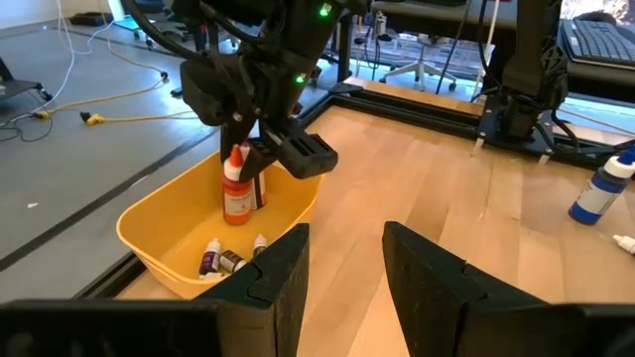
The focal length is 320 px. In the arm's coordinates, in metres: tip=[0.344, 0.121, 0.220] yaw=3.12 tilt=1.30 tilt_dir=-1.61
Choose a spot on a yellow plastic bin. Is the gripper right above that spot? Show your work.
Yellow plastic bin: pixel (169, 226)
Where the gripper would land: below the image
Error right in the image ~ -0.178 m
Error up in the image ~ 0.193 m
Image right, in the arm's axes = (cos(yaw), sin(yaw)) = (cos(3.12), sin(3.12)) = (-1.000, 0.022)
Image up, in the arm's axes = (-sin(yaw), cos(yaw)) = (-0.022, -1.000)
Move = error right * image right + error up * image up = -0.178 * (-1.000, 0.022) + 0.193 * (-0.022, -1.000) = (0.174, -0.197) m
New position = tip + move = (0.344, 0.121) + (0.174, -0.197) = (0.518, -0.076) m
Distance to move = sqrt(0.174**2 + (-0.197)**2) = 0.263 m
Lined up (within 0.02 m)? 0.263 >= 0.02, so no
